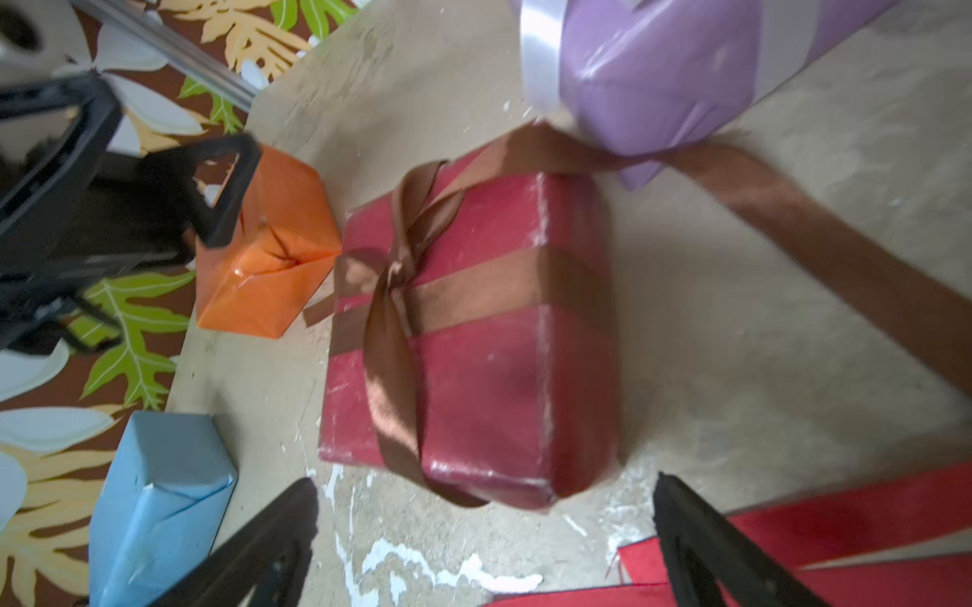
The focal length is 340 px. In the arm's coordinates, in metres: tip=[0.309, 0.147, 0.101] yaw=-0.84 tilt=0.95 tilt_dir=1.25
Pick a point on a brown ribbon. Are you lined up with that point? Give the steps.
Brown ribbon: pixel (815, 241)
Going straight down, the gripper lands at: (514, 489)
Error right in the image ≈ 0.099 m
Error up in the image ≈ 0.083 m
Image right, in the arm's axes = (cos(yaw), sin(yaw)) = (cos(-0.84), sin(-0.84)) = (0.667, -0.745)
Image up, in the arm's axes = (-sin(yaw), cos(yaw)) = (0.745, 0.667)
Move = error right * image right + error up * image up = 0.099 * (0.667, -0.745) + 0.083 * (0.745, 0.667) = (0.128, -0.018) m
New position = tip + move = (0.309, 0.147) + (0.128, -0.018) = (0.437, 0.129) m
Length of the move = sqrt(0.128^2 + (-0.018)^2) = 0.129 m
Lined up (within 0.02 m)? 0.129 >= 0.02, so no
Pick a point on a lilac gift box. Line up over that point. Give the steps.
Lilac gift box: pixel (666, 66)
Going straight down, the gripper lands at: (514, 489)
Error right in the image ≈ 0.061 m
Error up in the image ≈ 0.134 m
Image right, in the arm's axes = (cos(yaw), sin(yaw)) = (cos(-0.84), sin(-0.84)) = (0.667, -0.745)
Image up, in the arm's axes = (-sin(yaw), cos(yaw)) = (0.745, 0.667)
Move = error right * image right + error up * image up = 0.061 * (0.667, -0.745) + 0.134 * (0.745, 0.667) = (0.141, 0.044) m
New position = tip + move = (0.309, 0.147) + (0.141, 0.044) = (0.450, 0.191) m
Length of the move = sqrt(0.141^2 + 0.044^2) = 0.148 m
Lined up already (within 0.02 m)? 0.148 >= 0.02, so no
